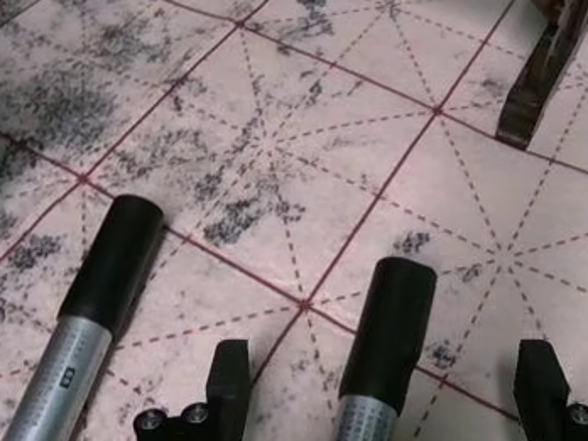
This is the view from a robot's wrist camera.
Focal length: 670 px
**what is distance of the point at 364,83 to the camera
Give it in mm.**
278 millimetres

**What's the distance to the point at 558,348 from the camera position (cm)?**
20.7 centimetres

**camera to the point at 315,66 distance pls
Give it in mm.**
285 millimetres

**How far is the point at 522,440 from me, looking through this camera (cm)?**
19.4 centimetres

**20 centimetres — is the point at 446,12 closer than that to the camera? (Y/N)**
N

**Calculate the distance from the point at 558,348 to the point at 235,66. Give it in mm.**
172 millimetres

